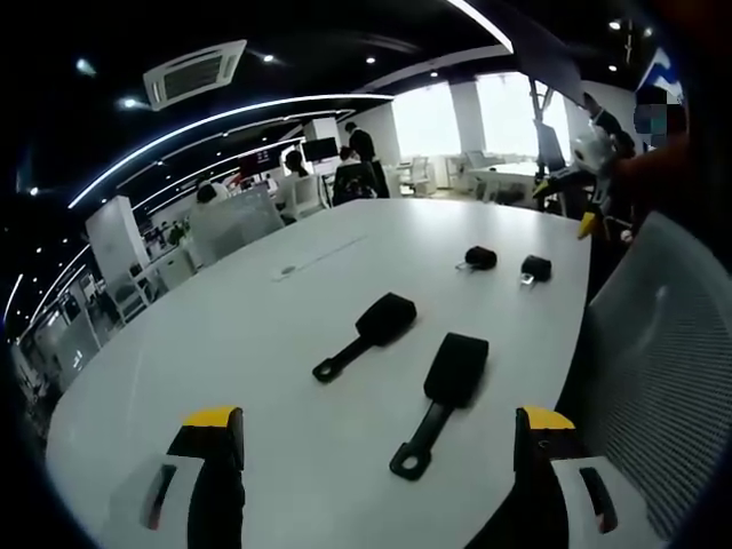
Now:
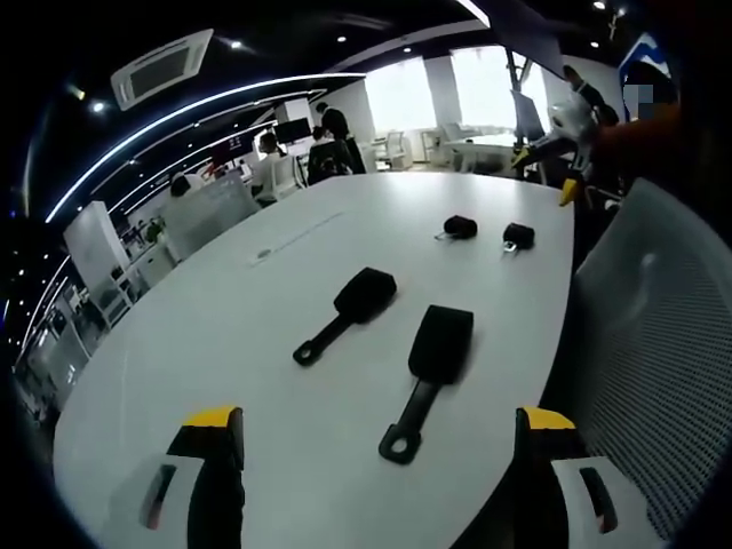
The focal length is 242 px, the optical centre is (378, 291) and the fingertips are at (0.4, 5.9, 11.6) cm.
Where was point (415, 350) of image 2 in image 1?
[431, 374]
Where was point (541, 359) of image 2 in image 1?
[551, 386]
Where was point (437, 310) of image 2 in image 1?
[454, 338]
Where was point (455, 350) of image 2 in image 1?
[469, 376]
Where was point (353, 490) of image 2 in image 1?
[361, 502]
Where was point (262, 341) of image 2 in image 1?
[281, 355]
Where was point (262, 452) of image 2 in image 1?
[272, 461]
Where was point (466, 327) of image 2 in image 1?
[481, 355]
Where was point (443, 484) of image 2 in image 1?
[449, 500]
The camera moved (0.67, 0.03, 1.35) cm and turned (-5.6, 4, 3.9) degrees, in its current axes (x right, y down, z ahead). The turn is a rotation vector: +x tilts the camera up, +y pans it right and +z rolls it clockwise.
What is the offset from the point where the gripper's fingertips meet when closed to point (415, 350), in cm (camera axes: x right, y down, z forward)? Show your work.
Same point in image 1: (431, 374)
Lens distortion: small
Corrected for the turn = (431, 374) rotated by (5.6, -4, -3.9) degrees = (417, 344)
Disparity in y = 344 - 350 = -6 px, too small to triangulate
Depth ≈ 21.9 cm
Right of the camera ≈ 3.5 cm
Down from the camera ≈ 5.5 cm
From the fingertips = (right, down, depth) - fingertips = (3.5, 5.5, 21.9) - (0.4, 5.9, 11.6) = (3.1, -0.4, 10.3) cm
Between the fingers? no
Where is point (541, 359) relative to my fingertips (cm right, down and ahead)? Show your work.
Same point in image 1: (551, 386)
Lens distortion: too large to triangulate
Depth ≈ 19.7 cm
Right of the camera ≈ 16.4 cm
Down from the camera ≈ 6.8 cm
From the fingertips = (right, down, depth) - fingertips = (16.4, 6.8, 19.7) - (0.4, 5.9, 11.6) = (16.0, 0.9, 8.1) cm
Between the fingers? no
